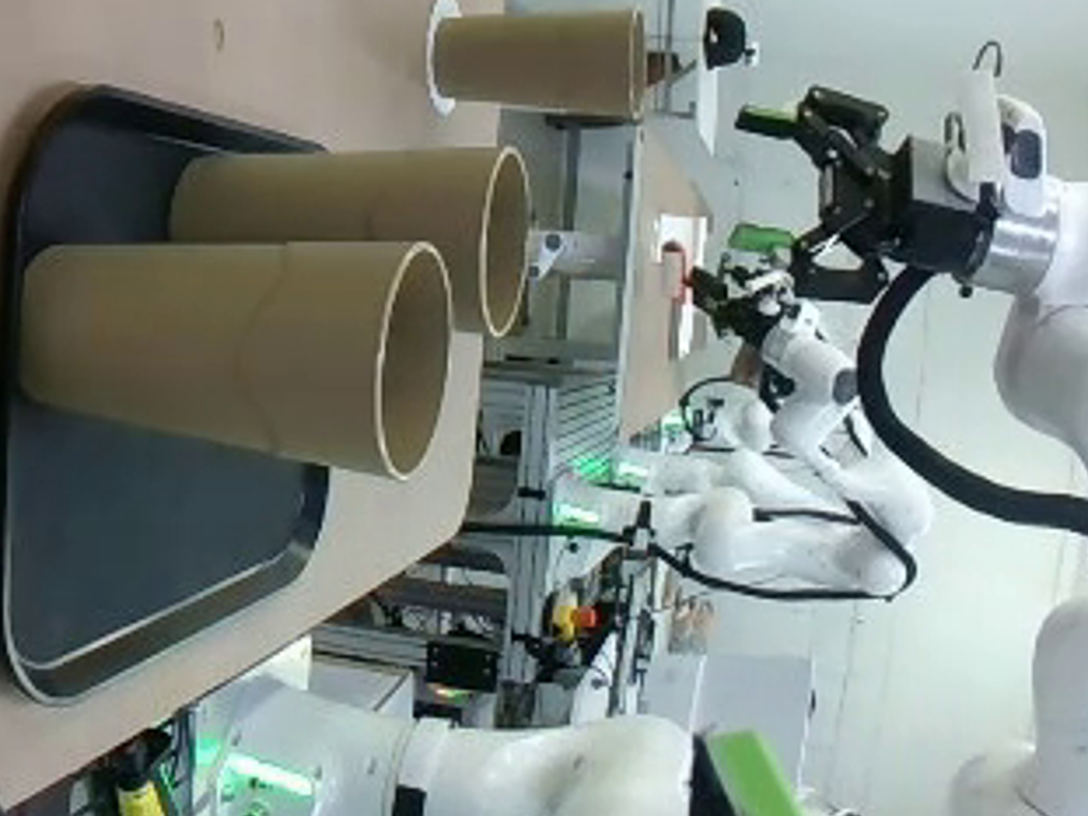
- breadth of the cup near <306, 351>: 0.07 meters
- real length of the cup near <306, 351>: 0.17 meters
